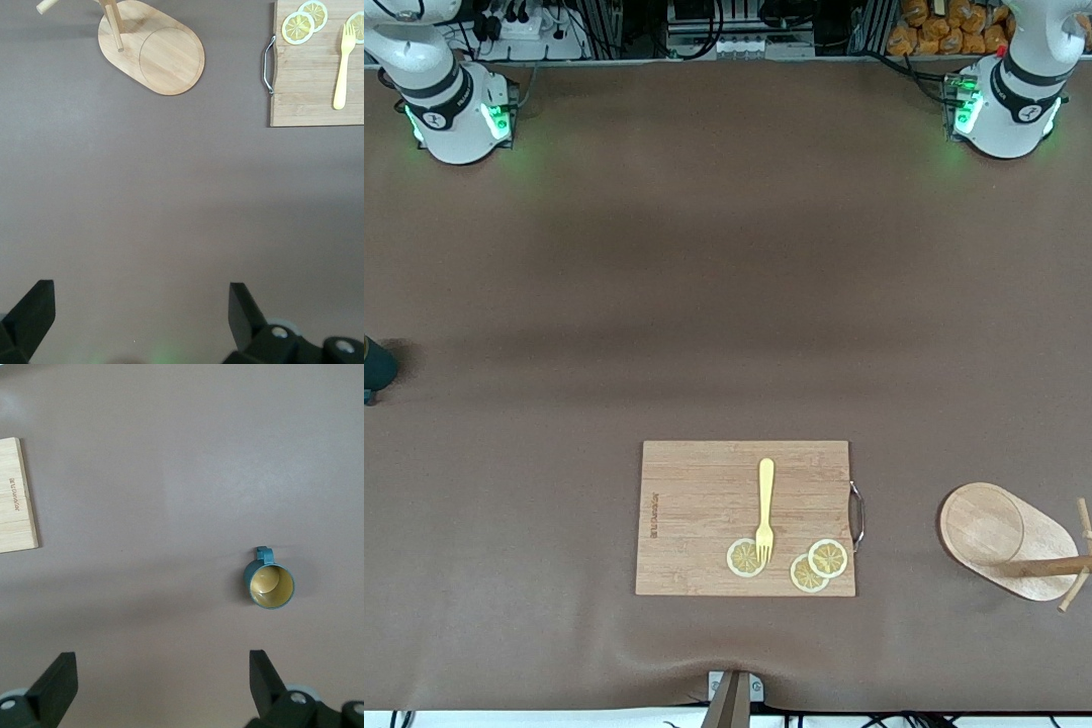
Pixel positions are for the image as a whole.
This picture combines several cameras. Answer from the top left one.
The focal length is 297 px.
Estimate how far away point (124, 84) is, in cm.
59.7
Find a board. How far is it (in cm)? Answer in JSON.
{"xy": [312, 91], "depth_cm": 58.8}
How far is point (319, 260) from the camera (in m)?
0.67
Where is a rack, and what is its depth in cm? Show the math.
Position in the image: (159, 54)
Edges: (103, 17), (199, 77)
Size in pixels = √((199 - 103)² + (77 - 17)²) = 113 px
Physical size ≈ 21.9 cm
Distance = focal length · physical size / size in pixels = 297 · 21.9 / 113 = 57.6 cm
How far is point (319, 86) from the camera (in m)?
0.59
